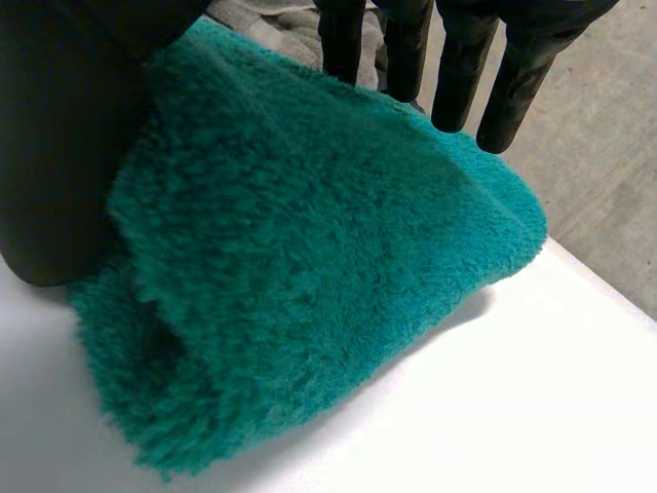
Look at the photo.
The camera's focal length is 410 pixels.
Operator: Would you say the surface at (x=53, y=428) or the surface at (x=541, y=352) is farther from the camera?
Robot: the surface at (x=541, y=352)
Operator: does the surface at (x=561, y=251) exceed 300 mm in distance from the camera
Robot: yes
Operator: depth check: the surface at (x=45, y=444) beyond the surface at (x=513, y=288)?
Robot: no
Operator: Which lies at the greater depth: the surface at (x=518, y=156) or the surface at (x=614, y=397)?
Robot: the surface at (x=518, y=156)
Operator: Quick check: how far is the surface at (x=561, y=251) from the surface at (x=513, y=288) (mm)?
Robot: 365 mm
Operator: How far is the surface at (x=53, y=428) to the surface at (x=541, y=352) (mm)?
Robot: 216 mm
